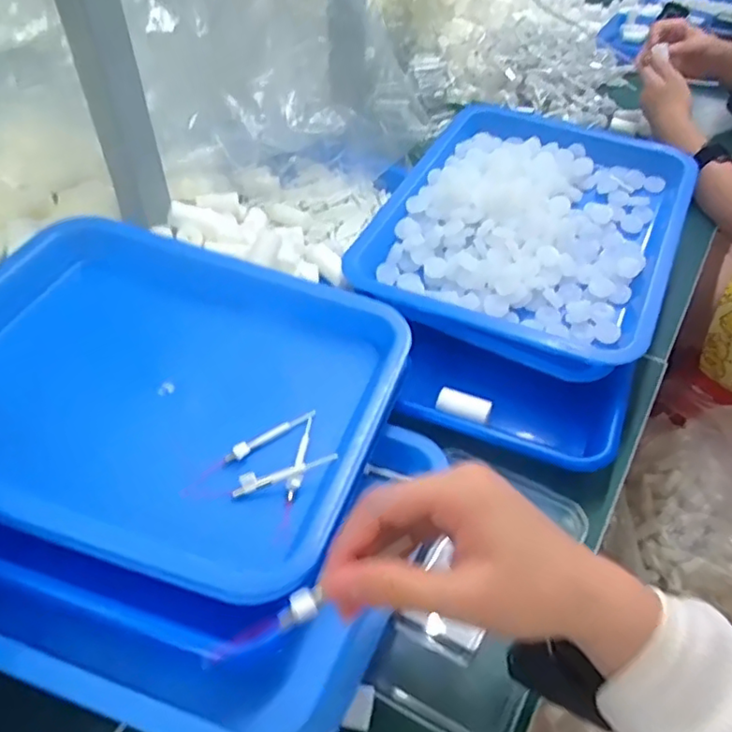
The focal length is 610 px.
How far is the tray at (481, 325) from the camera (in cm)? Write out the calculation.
Edge pixels: (344, 253), (646, 352)
True size ≈ 30.6 cm
Apparent size = sqrt((646 - 344)^2 + (352 - 253)^2) = 318 px
Depth = focal length * true size / apparent size = 610 * 30.6 / 318 = 58.7 cm
